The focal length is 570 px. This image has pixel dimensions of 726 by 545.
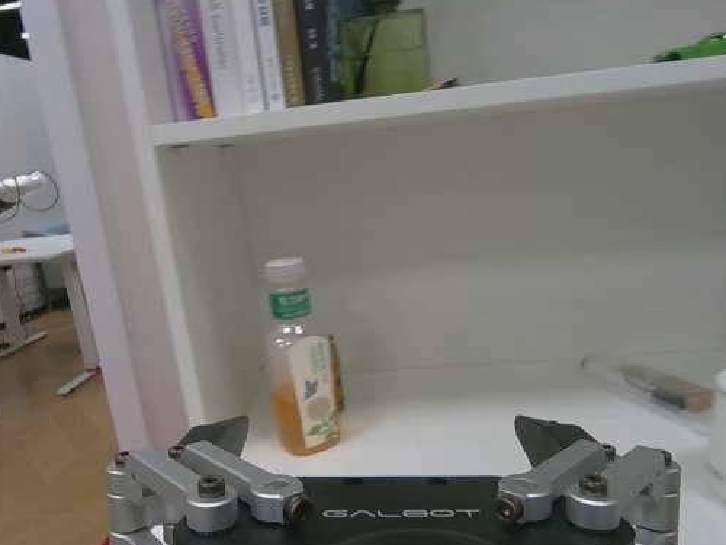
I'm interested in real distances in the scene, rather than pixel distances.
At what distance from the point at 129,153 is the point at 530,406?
0.61 metres

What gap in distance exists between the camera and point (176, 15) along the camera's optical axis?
0.55 meters

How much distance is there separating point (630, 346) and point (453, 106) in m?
0.45

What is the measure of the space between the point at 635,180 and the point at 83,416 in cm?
265.9

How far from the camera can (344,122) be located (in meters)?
0.51

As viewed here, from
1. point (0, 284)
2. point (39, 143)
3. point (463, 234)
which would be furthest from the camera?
point (39, 143)

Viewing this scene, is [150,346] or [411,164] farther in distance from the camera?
[150,346]

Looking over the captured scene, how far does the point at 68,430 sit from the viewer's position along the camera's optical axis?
249.2cm

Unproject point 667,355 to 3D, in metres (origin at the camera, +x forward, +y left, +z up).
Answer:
(0.745, -0.397, -0.108)

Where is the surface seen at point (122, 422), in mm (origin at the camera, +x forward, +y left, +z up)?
(861, 370, -230)

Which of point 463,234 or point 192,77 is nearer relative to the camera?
point 192,77

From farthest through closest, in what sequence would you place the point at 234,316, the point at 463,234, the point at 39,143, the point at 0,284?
the point at 39,143 → the point at 0,284 → the point at 463,234 → the point at 234,316

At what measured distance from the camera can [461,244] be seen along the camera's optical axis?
2.469 feet

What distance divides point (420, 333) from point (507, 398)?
0.523 ft

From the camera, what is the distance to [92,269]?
81.6cm

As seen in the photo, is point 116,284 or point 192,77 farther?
point 116,284

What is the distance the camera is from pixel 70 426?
252.5cm

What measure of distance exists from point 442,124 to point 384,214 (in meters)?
0.13

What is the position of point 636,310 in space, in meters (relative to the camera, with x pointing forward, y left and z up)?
(0.749, -0.358, -0.050)

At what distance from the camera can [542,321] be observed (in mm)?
765

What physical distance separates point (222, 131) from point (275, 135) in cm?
6.4

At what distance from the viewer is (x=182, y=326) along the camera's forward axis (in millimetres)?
556

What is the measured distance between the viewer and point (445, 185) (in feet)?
2.42
